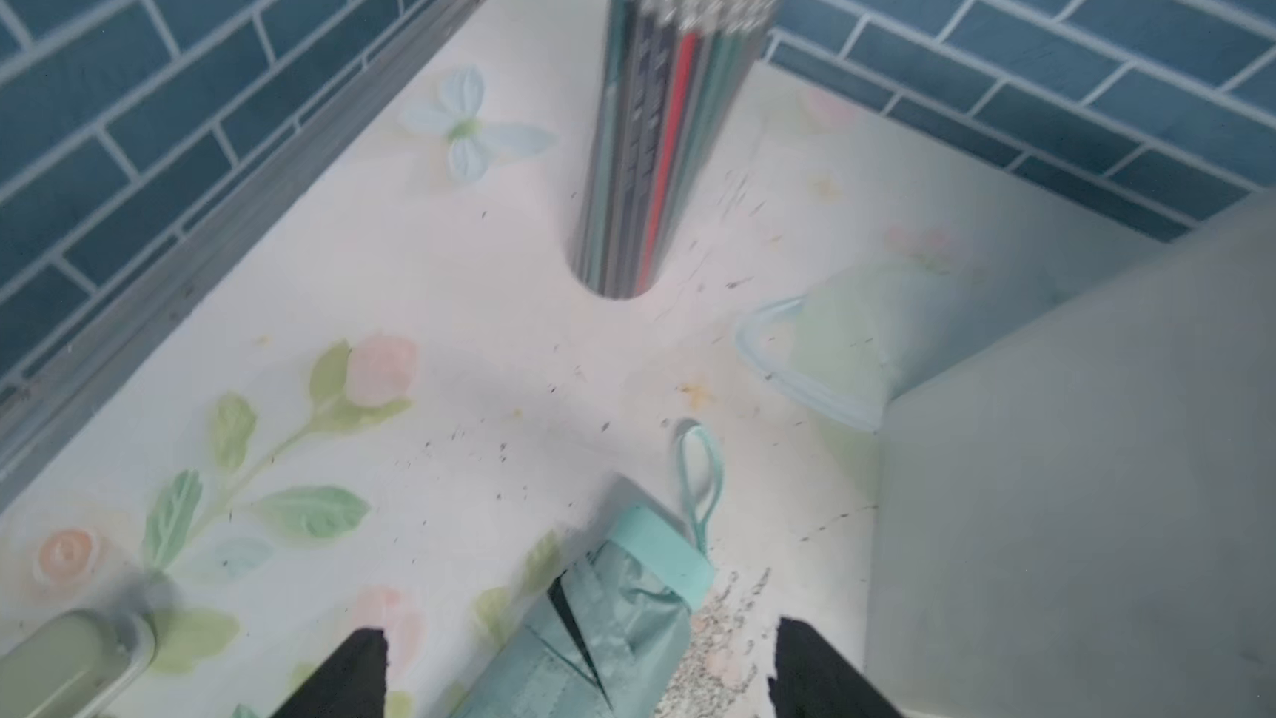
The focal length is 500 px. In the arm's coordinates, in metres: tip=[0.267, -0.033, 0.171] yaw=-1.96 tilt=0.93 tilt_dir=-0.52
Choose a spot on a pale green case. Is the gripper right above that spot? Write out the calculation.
Pale green case: pixel (38, 681)
Where the gripper would land: (523, 616)
Gap right in the image ~ -0.188 m
Gap up in the image ~ -0.020 m
Image right, in the arm's axes = (cos(yaw), sin(yaw)) = (cos(-1.96), sin(-1.96)) = (-0.379, -0.925)
Image up, in the arm's axes = (-sin(yaw), cos(yaw)) = (0.925, -0.379)
Move = gap right * image right + gap up * image up = -0.188 * (-0.379, -0.925) + (-0.020) * (0.925, -0.379) = (0.053, 0.181) m
New position = tip + move = (0.267, -0.033) + (0.053, 0.181) = (0.320, 0.148) m
Length of the move = sqrt(0.053**2 + 0.181**2) = 0.189 m
Lined up (within 0.02 m)? 0.189 >= 0.02, so no
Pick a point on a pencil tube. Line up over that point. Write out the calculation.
Pencil tube: pixel (659, 126)
Where the gripper would land: (523, 616)
Gap right in the image ~ 0.042 m
Gap up in the image ~ 0.179 m
Image right, in the arm's axes = (cos(yaw), sin(yaw)) = (cos(-1.96), sin(-1.96)) = (-0.379, -0.925)
Image up, in the arm's axes = (-sin(yaw), cos(yaw)) = (0.925, -0.379)
Move = gap right * image right + gap up * image up = 0.042 * (-0.379, -0.925) + 0.179 * (0.925, -0.379) = (0.150, -0.107) m
New position = tip + move = (0.267, -0.033) + (0.150, -0.107) = (0.417, -0.140) m
Length of the move = sqrt(0.150**2 + (-0.107)**2) = 0.184 m
Lined up before moving (within 0.02 m)? 0.184 >= 0.02, so no
